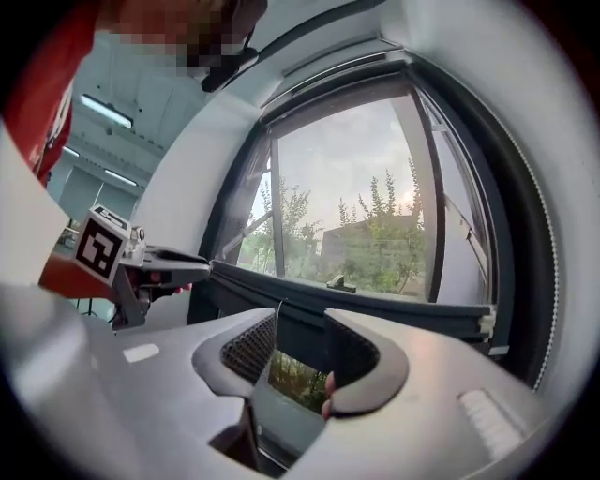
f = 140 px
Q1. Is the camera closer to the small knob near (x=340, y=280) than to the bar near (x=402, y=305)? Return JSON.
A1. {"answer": false}

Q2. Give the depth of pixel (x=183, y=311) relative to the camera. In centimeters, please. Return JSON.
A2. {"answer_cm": 38.7}

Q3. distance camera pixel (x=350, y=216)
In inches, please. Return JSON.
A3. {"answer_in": 20.9}

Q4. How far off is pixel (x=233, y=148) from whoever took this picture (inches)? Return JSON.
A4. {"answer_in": 20.7}

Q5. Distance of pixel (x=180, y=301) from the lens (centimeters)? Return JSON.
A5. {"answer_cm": 38.5}

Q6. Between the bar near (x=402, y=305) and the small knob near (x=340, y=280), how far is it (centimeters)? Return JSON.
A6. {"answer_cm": 41.7}

